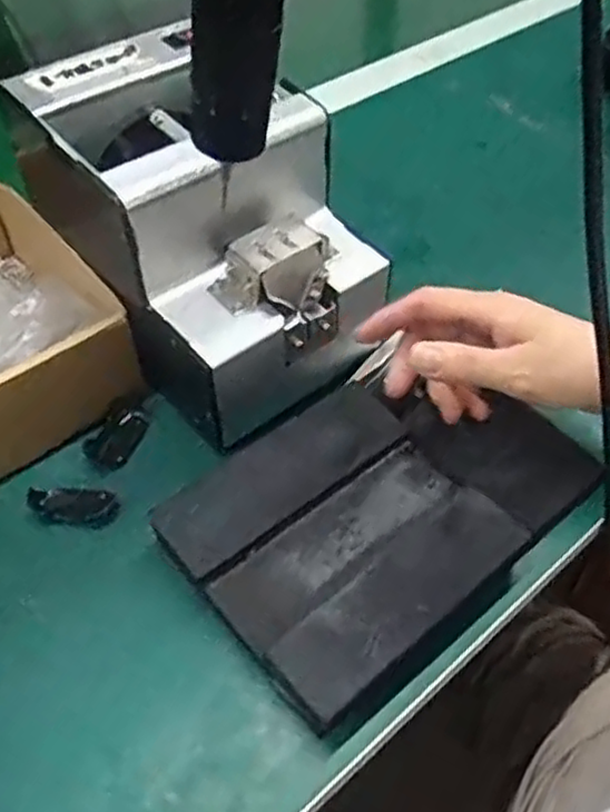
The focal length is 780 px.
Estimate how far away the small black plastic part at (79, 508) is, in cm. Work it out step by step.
Edge pixels: (26, 503), (119, 510)
Real size ≈ 5.0 cm
Size in pixels = sqrt((119 - 26)^2 + (510 - 503)^2) = 93 px
Depth = focal length * real size / size in pixels = 780 * 5.0 / 93 = 41.9 cm
